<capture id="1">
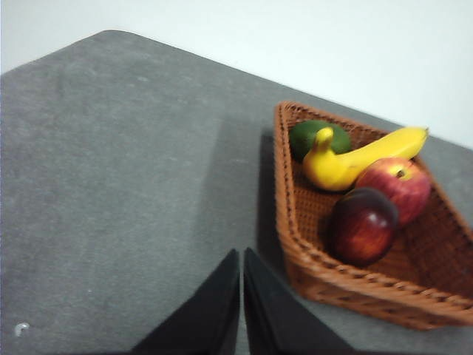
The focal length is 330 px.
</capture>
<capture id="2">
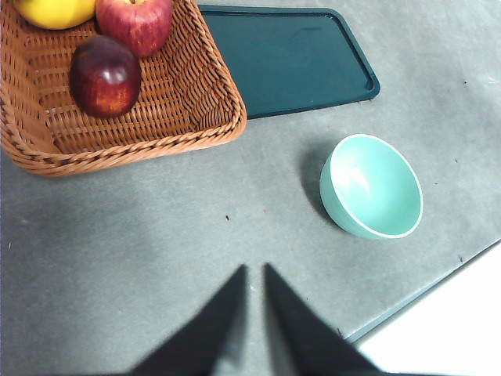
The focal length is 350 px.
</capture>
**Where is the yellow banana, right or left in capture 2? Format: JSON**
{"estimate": "left"}

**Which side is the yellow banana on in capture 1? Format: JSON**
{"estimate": "right"}

